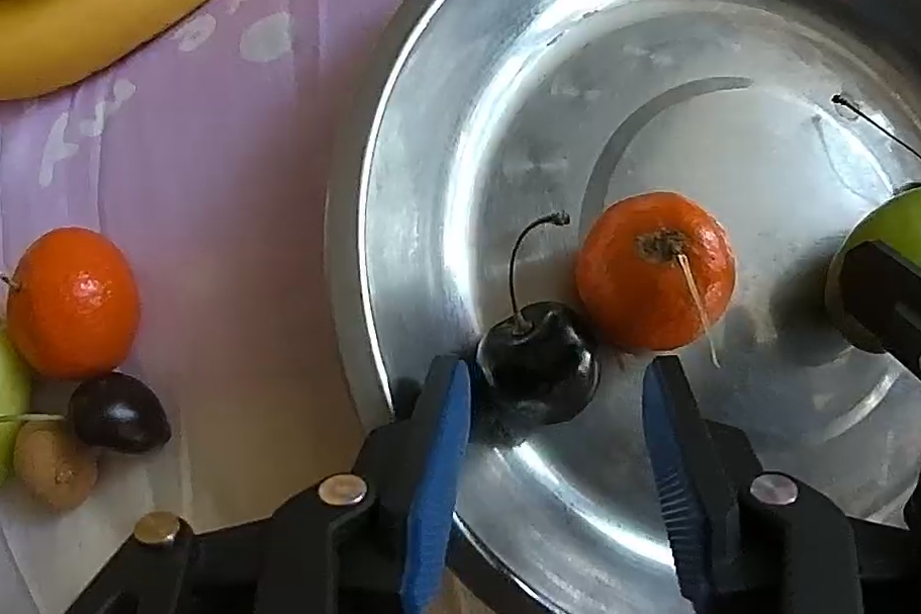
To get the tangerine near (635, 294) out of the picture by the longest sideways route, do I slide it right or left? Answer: Left.
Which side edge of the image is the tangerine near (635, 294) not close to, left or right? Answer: Left.
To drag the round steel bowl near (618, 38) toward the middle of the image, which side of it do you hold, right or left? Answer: Left.
